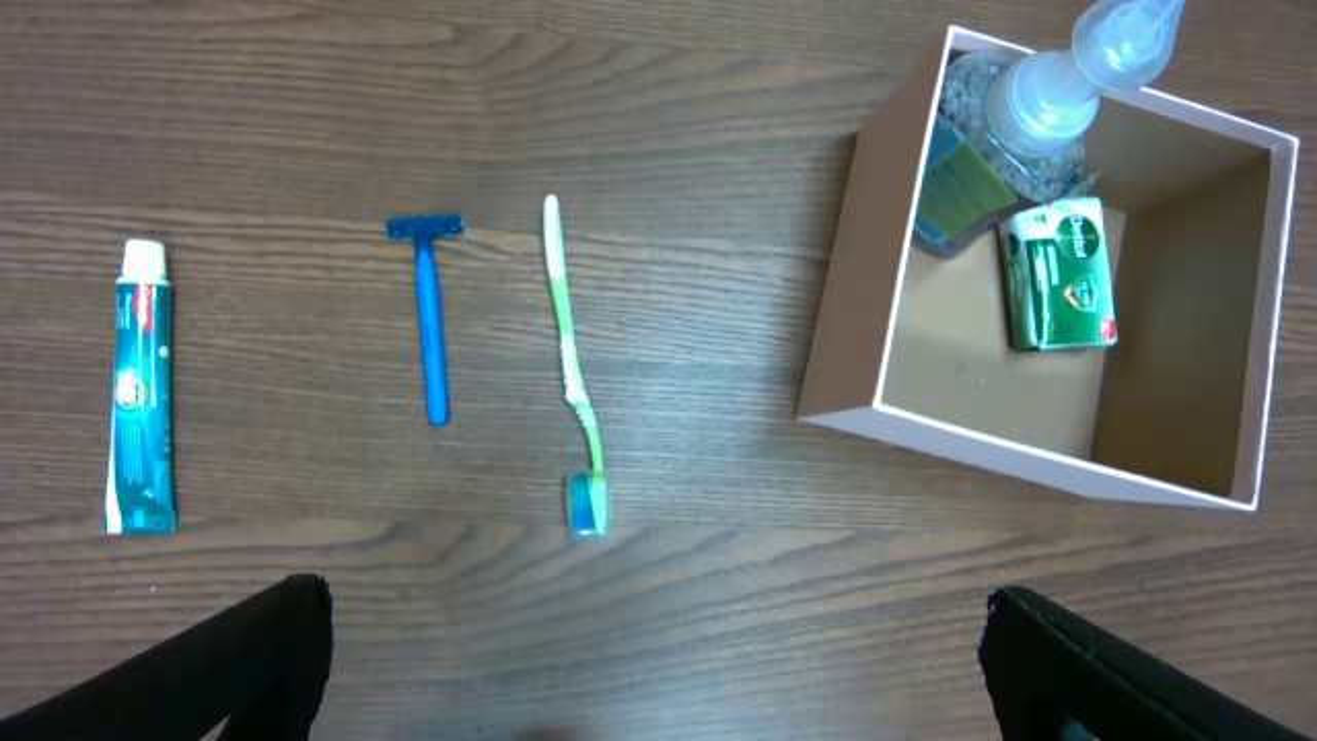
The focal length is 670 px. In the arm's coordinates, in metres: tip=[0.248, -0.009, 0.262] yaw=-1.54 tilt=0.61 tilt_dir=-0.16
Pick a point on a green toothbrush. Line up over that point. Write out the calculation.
Green toothbrush: pixel (587, 484)
Where the gripper would land: (592, 504)
Error right in the picture ≈ -0.004 m
Error up in the picture ≈ 0.010 m
Picture right, in the arm's axes = (cos(yaw), sin(yaw)) = (cos(-1.54), sin(-1.54)) = (0.031, -1.000)
Picture up, in the arm's axes = (-sin(yaw), cos(yaw)) = (1.000, 0.031)
Move = error right · picture right + error up · picture up = -0.004 · (0.031, -1.000) + 0.010 · (1.000, 0.031) = (0.010, 0.004) m
Target = tip + move = (0.248, -0.009) + (0.010, 0.004) = (0.258, -0.005) m
Distance to move = √(0.010² + 0.004²) = 0.011 m
Lined up already (within 0.02 m)? 0.011 < 0.02, so yes
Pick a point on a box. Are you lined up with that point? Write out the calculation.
Box: pixel (1126, 422)
Where the gripper would land: (592, 504)
Error right in the picture ≈ 0.303 m
Error up in the picture ≈ 0.046 m
Picture right, in the arm's axes = (cos(yaw), sin(yaw)) = (cos(-1.54), sin(-1.54)) = (0.031, -1.000)
Picture up, in the arm's axes = (-sin(yaw), cos(yaw)) = (1.000, 0.031)
Move = error right · picture right + error up · picture up = 0.303 · (0.031, -1.000) + 0.046 · (1.000, 0.031) = (0.055, -0.302) m
Target = tip + move = (0.248, -0.009) + (0.055, -0.302) = (0.303, -0.311) m
Distance to move = √(0.055² + (-0.302)²) = 0.307 m
Lined up (within 0.02 m)? 0.307 ≥ 0.02, so no
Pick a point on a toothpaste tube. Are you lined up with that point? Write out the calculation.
Toothpaste tube: pixel (138, 482)
Where the gripper would land: (592, 504)
Error right in the picture ≈ -0.225 m
Error up in the picture ≈ 0.010 m
Picture right, in the arm's axes = (cos(yaw), sin(yaw)) = (cos(-1.54), sin(-1.54)) = (0.031, -1.000)
Picture up, in the arm's axes = (-sin(yaw), cos(yaw)) = (1.000, 0.031)
Move = error right · picture right + error up · picture up = -0.225 · (0.031, -1.000) + 0.010 · (1.000, 0.031) = (0.003, 0.225) m
Target = tip + move = (0.248, -0.009) + (0.003, 0.225) = (0.251, 0.216) m
Distance to move = √(0.003² + 0.225²) = 0.225 m
Lined up (within 0.02 m)? 0.225 ≥ 0.02, so no
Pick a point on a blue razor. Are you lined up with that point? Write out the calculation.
Blue razor: pixel (422, 229)
Where the gripper would land: (592, 504)
Error right in the picture ≈ -0.096 m
Error up in the picture ≈ 0.147 m
Picture right, in the arm's axes = (cos(yaw), sin(yaw)) = (cos(-1.54), sin(-1.54)) = (0.031, -1.000)
Picture up, in the arm's axes = (-sin(yaw), cos(yaw)) = (1.000, 0.031)
Move = error right · picture right + error up · picture up = -0.096 · (0.031, -1.000) + 0.147 · (1.000, 0.031) = (0.144, 0.101) m
Target = tip + move = (0.248, -0.009) + (0.144, 0.101) = (0.392, 0.092) m
Distance to move = √(0.144² + 0.101²) = 0.176 m
Lined up (within 0.02 m)? 0.176 ≥ 0.02, so no
